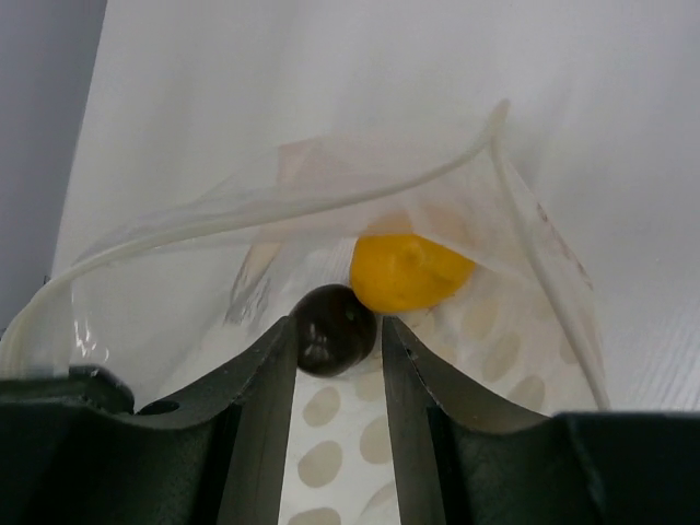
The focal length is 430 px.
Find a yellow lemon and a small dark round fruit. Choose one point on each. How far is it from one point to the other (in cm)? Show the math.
Yellow lemon: at (399, 272), depth ≈ 26.0 cm
Small dark round fruit: at (336, 328), depth ≈ 27.4 cm
Difference in the image plane ≈ 5.3 cm
Depth difference = 27.4 - 26.0 = 1.4 cm
Distance = √(difference in the image plane² + depth difference²) = √(5.3² + 1.4²) = 5.5 cm
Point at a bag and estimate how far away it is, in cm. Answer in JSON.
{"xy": [528, 306], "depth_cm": 27.3}
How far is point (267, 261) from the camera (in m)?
0.36
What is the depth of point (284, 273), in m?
0.36
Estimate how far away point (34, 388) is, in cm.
8.9
